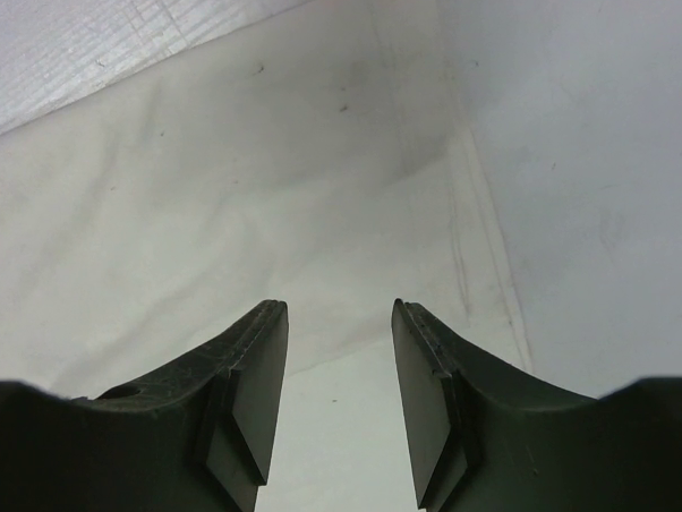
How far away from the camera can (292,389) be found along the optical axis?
0.244 meters

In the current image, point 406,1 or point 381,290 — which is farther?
point 381,290

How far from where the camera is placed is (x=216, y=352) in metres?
0.095

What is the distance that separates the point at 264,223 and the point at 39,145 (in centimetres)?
8.9

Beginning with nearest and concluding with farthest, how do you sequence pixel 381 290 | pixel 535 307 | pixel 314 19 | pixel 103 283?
pixel 314 19 < pixel 103 283 < pixel 381 290 < pixel 535 307

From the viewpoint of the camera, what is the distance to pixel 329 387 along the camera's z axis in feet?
0.814

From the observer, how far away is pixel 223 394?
0.077 m

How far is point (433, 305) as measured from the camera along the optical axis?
0.758 ft

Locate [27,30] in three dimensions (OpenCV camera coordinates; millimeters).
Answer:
(-104, -75, 145)

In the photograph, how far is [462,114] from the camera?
18.4 centimetres

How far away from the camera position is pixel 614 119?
0.196 m

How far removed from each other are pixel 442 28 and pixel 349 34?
0.036m

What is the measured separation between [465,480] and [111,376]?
203mm

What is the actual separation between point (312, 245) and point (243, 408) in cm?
11.7

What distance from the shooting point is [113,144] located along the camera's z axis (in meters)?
0.167

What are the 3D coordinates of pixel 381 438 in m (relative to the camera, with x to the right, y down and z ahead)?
(0.025, 0.113, 0.277)

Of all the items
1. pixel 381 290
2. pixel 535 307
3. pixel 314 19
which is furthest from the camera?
pixel 535 307

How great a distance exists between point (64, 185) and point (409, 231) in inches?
5.69

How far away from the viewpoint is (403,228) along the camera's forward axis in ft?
0.674

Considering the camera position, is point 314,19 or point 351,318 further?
point 351,318

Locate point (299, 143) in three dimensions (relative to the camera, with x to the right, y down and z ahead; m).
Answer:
(-0.017, -0.045, 0.178)

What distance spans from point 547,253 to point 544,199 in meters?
0.031
